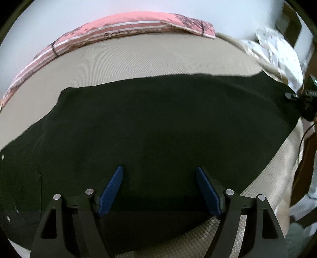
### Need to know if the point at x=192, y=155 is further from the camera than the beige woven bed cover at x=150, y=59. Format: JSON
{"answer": false}

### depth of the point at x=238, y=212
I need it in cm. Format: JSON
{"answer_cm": 4.8}

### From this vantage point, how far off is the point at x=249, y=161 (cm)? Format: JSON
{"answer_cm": 11.9}

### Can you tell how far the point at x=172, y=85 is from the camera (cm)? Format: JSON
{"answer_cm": 17.4}

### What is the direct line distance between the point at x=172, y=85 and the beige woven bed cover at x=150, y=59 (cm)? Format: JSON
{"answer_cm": 11.7}

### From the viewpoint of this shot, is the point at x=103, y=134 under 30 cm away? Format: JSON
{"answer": true}

